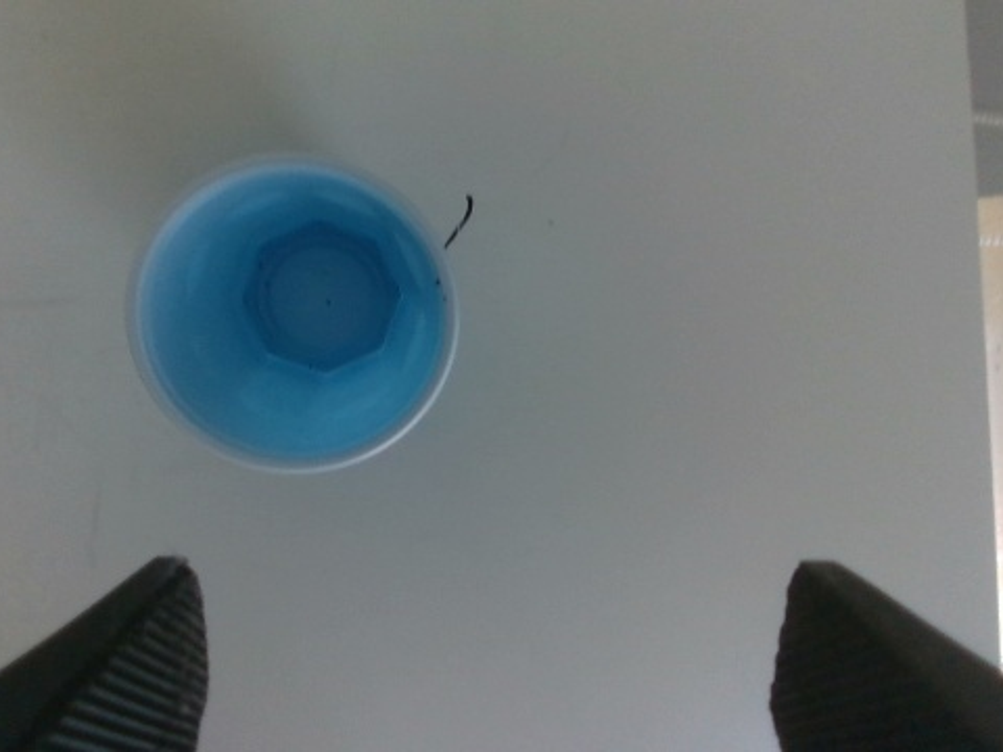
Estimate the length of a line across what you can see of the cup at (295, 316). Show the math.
True size ≈ 8.5 cm
Endpoints: (226, 455), (365, 176)
Size in the image = √((365 - 226)² + (455 - 176)²) = 312 px
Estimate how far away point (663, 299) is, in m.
0.300
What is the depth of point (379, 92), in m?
0.286
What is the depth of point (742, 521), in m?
0.312
